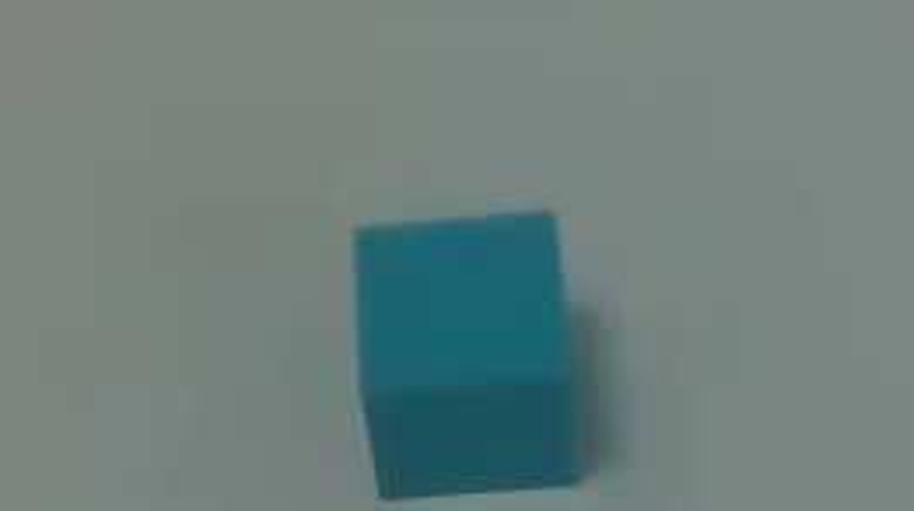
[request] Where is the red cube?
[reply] The cube is blue-teal, not red.
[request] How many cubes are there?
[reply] There is one cube.
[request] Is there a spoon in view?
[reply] No, there is no spoon in view.
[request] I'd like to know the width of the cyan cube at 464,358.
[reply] 4cm
